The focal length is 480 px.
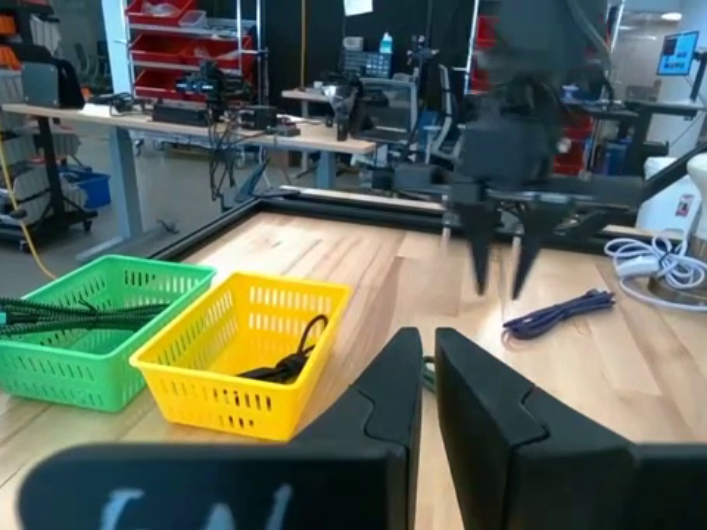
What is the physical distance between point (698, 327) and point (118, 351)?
59.4 centimetres

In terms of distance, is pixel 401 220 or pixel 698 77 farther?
pixel 698 77

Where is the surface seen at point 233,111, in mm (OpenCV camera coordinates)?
(-570, -737, 2332)

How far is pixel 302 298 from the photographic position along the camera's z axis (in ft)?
1.412

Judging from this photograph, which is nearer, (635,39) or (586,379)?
(586,379)

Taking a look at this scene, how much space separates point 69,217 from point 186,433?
10.579ft

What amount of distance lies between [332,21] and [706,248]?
4934 millimetres

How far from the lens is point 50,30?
2766mm

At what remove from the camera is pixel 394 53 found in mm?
4764

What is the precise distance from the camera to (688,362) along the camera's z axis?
453mm

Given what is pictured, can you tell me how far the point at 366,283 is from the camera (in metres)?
0.598

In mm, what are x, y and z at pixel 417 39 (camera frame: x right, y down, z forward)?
(640, -2238, 4692)

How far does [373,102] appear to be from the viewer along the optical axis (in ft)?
9.737

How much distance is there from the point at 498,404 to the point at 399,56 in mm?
5158

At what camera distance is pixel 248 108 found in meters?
2.322

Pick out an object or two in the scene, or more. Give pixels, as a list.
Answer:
- black cable (290,364)

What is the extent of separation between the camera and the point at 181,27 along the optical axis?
5.020 meters

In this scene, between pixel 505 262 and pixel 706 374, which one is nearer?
pixel 706 374
